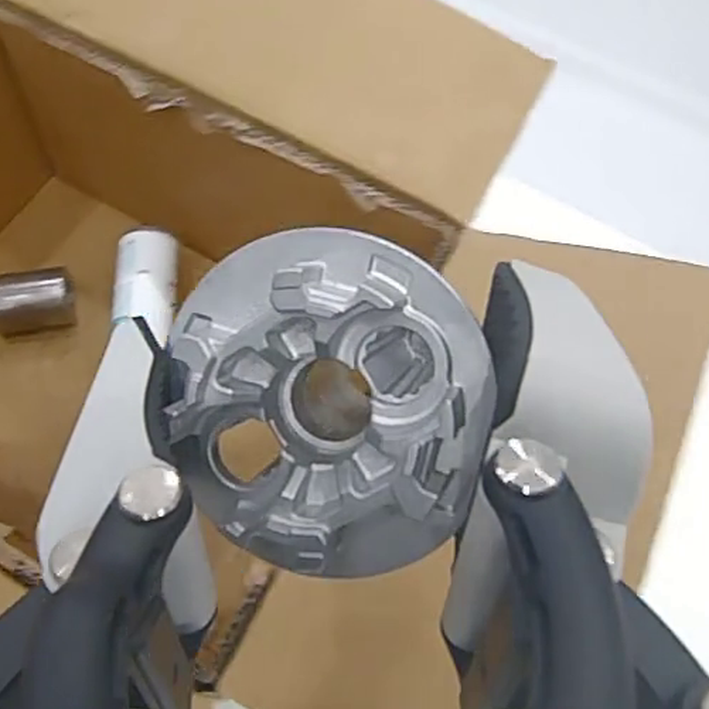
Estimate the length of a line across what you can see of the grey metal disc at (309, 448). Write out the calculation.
Real size ≈ 5.4 cm
Edges: (280, 568), (363, 235)
Apparent size = √((363 − 280)² + (568 − 235)²) = 343 px
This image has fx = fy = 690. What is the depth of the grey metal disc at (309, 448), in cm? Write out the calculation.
Depth = focal length × real size / apparent size = 690 × 5.4 / 343 = 10.9 cm
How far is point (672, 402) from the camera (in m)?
0.259
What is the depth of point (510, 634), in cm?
8.0
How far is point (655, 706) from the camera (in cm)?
7.1
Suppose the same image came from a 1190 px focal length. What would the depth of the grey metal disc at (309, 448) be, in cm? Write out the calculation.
Depth = focal length × real size / apparent size = 1190 × 5.4 / 343 = 18.7 cm
